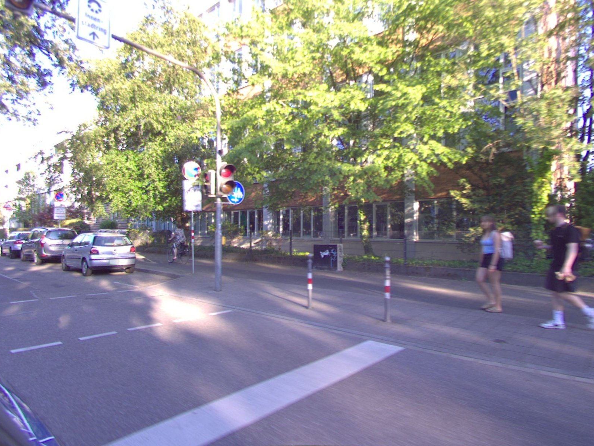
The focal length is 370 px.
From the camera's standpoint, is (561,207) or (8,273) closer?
(561,207)

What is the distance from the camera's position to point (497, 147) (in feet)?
36.6

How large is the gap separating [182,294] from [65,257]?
22.5 ft

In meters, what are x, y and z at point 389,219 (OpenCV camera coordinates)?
(4.21, -0.16, 16.64)

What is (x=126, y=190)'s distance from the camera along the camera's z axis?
62.2 ft

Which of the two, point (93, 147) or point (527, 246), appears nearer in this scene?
point (527, 246)

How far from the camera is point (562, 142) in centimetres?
713

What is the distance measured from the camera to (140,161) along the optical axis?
67.1ft

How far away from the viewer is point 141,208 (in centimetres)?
1948

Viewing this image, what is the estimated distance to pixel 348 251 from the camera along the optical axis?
18002 millimetres

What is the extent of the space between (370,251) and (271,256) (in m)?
5.18

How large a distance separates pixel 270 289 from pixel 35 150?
72699mm

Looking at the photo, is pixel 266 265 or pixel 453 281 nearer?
pixel 453 281

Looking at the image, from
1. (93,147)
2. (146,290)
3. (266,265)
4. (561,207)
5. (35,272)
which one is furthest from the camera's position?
(93,147)

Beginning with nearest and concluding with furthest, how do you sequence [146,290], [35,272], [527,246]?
[146,290]
[527,246]
[35,272]

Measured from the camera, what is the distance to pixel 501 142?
37.4 ft

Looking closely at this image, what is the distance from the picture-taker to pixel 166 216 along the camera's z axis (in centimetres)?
2478

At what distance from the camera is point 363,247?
1754cm

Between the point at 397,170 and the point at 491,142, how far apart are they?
3.50 metres

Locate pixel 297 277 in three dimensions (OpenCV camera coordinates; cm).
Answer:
(5, 197, 1389)

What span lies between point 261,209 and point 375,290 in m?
4.78

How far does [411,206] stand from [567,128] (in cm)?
839

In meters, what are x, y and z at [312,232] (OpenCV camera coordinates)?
(1.02, 0.61, 24.38)
